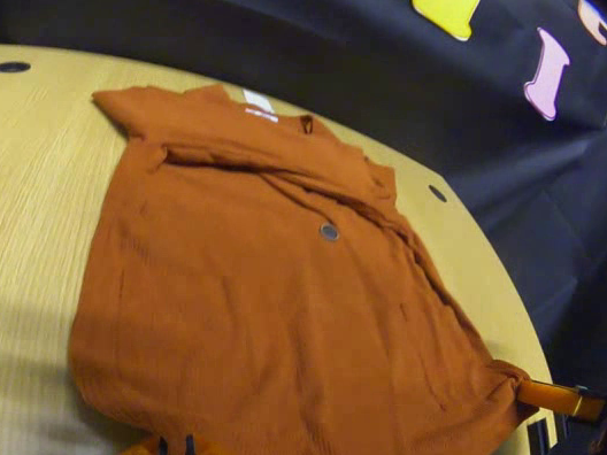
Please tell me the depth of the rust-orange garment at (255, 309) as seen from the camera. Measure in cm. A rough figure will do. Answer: 25
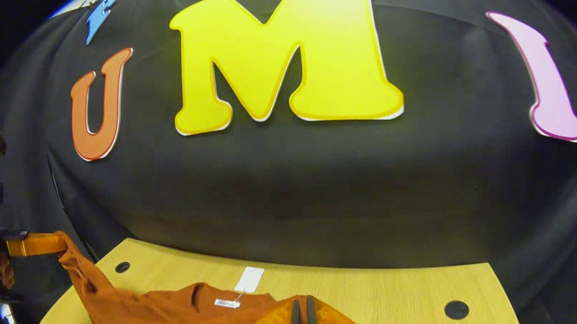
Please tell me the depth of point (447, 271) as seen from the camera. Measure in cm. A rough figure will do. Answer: 36
